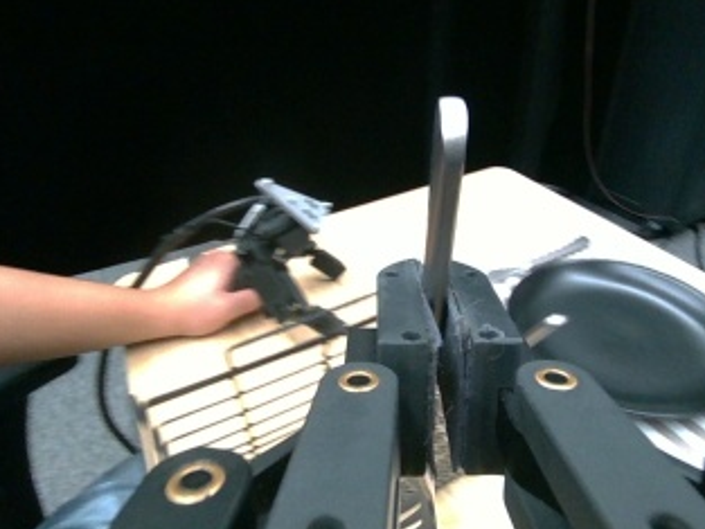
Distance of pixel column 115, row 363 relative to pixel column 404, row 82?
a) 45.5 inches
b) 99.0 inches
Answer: a) 45.5 inches
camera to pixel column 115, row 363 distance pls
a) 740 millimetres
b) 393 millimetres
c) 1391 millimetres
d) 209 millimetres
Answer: c) 1391 millimetres
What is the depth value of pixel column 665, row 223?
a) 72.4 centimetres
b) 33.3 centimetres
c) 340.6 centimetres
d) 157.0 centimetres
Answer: d) 157.0 centimetres
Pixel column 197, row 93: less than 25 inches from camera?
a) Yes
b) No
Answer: b) No
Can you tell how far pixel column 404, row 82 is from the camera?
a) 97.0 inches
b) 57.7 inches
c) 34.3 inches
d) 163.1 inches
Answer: b) 57.7 inches
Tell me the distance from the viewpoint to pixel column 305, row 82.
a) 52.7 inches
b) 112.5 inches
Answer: a) 52.7 inches
